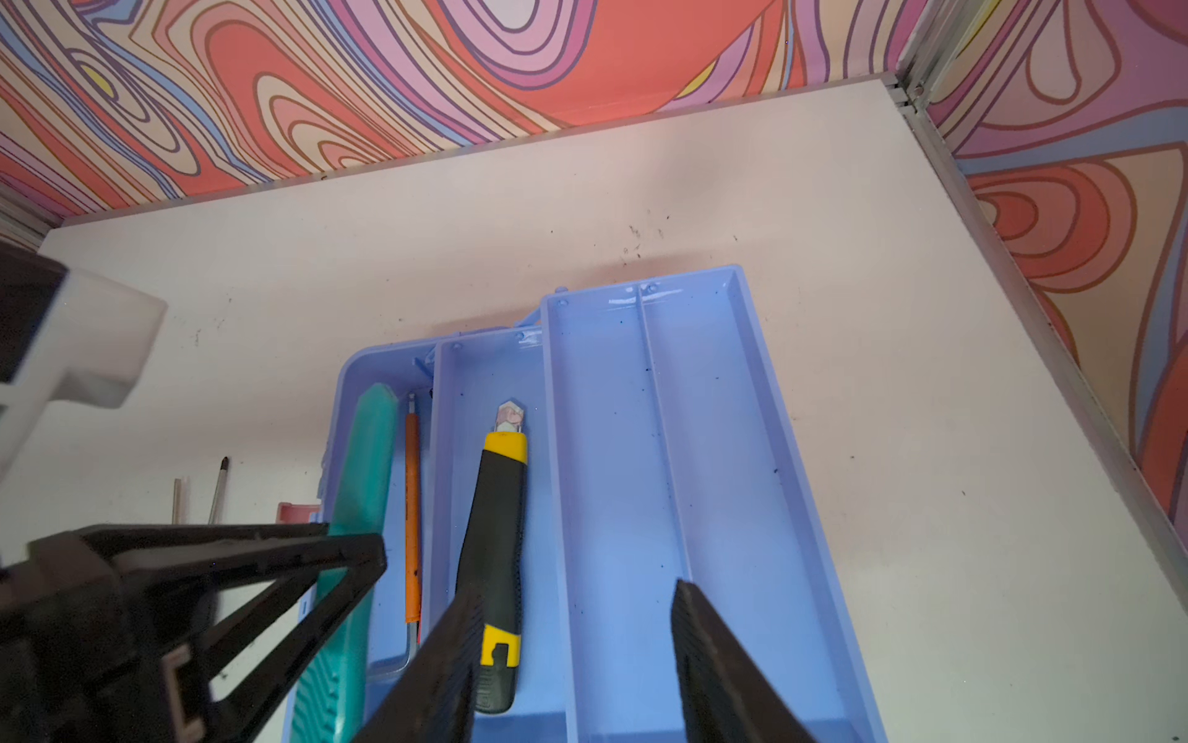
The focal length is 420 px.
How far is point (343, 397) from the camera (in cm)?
33.1
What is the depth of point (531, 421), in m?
0.291
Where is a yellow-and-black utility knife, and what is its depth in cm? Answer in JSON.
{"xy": [492, 543], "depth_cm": 24.6}
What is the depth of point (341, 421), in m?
0.324
